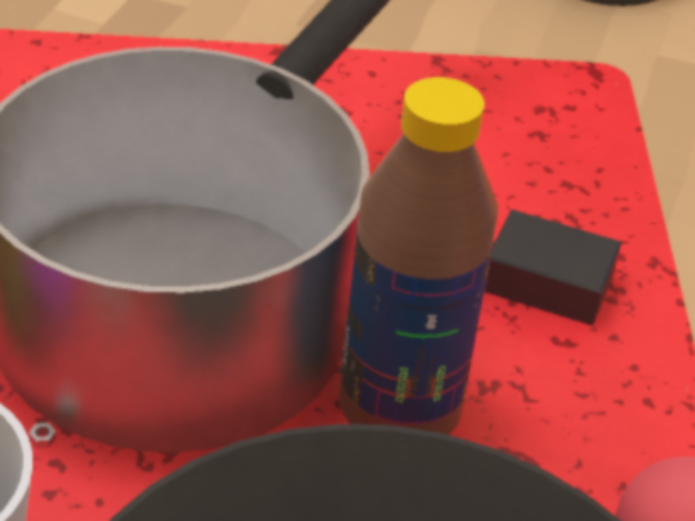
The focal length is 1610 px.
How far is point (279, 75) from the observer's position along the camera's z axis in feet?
2.42

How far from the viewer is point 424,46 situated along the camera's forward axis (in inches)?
36.79

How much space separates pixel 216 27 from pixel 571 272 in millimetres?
289

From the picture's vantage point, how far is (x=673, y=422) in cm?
72.2

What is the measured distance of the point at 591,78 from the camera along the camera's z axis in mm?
921

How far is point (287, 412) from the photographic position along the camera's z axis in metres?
0.70

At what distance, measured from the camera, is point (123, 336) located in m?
0.64

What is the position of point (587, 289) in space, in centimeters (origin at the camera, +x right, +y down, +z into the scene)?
(11.0, 1.3, 75.1)

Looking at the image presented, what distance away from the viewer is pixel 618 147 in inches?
34.37

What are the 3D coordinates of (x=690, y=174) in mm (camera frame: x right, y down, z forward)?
(180, -46, 861)

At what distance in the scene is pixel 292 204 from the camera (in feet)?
2.54

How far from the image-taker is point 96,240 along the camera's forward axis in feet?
2.55

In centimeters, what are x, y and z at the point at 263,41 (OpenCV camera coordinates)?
(-4.8, -12.7, 92.6)
